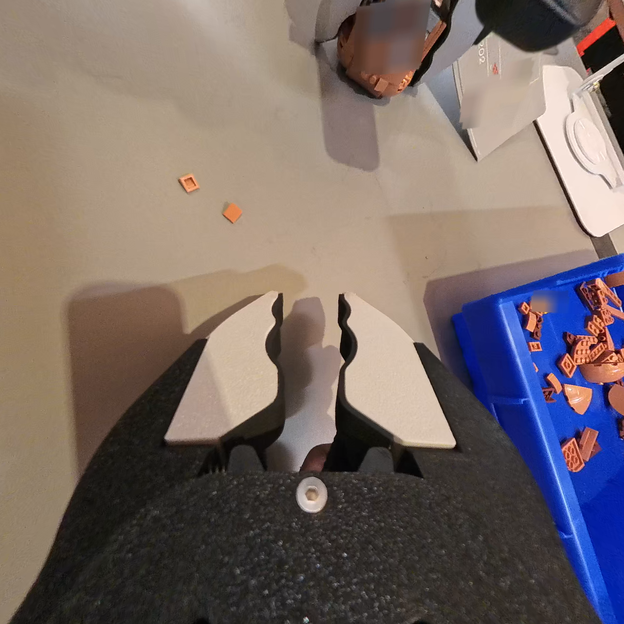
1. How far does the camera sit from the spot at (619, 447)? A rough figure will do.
26 centimetres
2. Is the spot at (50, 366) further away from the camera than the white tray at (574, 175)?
Nope
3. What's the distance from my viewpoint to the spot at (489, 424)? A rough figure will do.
7 centimetres
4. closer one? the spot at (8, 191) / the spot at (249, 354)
The spot at (249, 354)
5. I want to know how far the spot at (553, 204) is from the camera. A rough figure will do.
29 centimetres
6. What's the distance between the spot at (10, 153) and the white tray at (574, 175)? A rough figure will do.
50 centimetres
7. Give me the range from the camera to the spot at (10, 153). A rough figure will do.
13 centimetres
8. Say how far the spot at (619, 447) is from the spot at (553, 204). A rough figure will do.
26 centimetres
